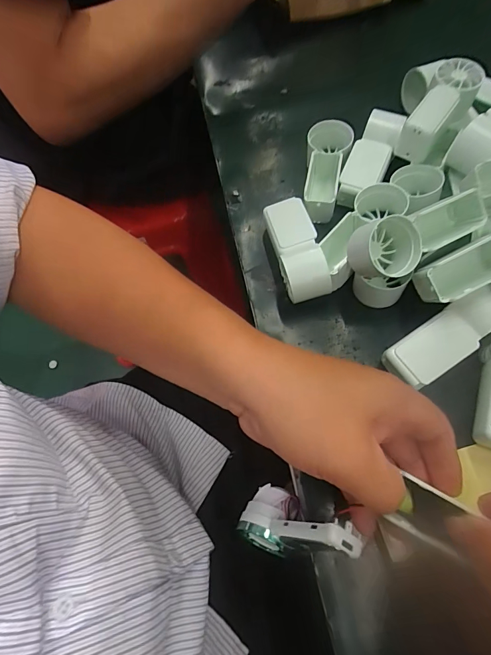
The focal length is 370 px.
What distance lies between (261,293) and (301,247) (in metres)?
0.051

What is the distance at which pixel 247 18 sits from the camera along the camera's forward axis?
0.457 metres

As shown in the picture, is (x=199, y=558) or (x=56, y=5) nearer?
(x=199, y=558)

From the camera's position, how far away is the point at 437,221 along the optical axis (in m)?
0.288

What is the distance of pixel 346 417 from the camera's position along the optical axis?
17.1 cm

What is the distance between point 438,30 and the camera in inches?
17.95

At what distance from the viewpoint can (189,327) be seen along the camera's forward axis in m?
0.202

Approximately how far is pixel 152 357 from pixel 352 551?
154 mm

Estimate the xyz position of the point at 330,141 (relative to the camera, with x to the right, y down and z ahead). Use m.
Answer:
(0.082, -0.179, 0.360)

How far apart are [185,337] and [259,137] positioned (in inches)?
10.56

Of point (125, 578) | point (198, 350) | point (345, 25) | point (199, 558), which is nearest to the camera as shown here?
point (198, 350)

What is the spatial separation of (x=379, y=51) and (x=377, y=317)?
378mm

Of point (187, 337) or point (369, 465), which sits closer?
point (369, 465)

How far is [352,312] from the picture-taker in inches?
11.92

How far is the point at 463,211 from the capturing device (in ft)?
0.925

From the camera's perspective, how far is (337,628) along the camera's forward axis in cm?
21.4

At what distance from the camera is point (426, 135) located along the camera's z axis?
294 millimetres

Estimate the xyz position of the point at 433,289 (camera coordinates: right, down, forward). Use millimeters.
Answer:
(124, -25, 246)

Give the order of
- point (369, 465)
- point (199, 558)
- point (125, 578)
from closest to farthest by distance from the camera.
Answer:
1. point (369, 465)
2. point (125, 578)
3. point (199, 558)

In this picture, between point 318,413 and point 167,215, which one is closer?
point 318,413

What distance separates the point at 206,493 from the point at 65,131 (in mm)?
395

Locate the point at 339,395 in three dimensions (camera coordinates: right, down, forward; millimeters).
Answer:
(45, 33, 179)

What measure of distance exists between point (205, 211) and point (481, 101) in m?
0.458
